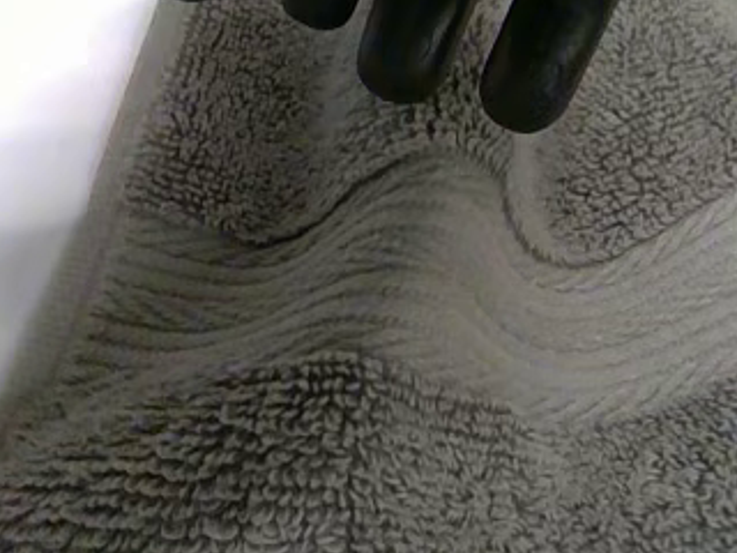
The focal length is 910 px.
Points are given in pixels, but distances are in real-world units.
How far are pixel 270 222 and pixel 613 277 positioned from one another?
0.232 ft

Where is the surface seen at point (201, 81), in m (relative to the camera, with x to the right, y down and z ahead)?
(-0.033, -0.039, 0.177)

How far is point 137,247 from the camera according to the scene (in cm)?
15.9

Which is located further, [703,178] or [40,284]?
[703,178]

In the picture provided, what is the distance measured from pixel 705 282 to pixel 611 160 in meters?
0.032

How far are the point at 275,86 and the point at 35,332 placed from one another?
2.77 inches

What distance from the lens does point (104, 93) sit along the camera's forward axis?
0.580 feet

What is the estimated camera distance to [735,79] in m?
0.223

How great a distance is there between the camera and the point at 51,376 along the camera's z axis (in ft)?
0.469

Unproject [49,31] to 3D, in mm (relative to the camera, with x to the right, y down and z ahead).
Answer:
(-66, -51, 178)

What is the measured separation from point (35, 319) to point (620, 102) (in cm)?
13.9

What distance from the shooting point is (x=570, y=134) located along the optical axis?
207mm

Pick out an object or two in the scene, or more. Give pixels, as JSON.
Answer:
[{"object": "towel", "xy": [466, 498]}]

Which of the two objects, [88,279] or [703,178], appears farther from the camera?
[703,178]

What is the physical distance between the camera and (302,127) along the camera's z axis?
17.9 cm

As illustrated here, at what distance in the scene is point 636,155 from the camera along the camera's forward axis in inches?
8.16

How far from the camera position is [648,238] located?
19.8cm
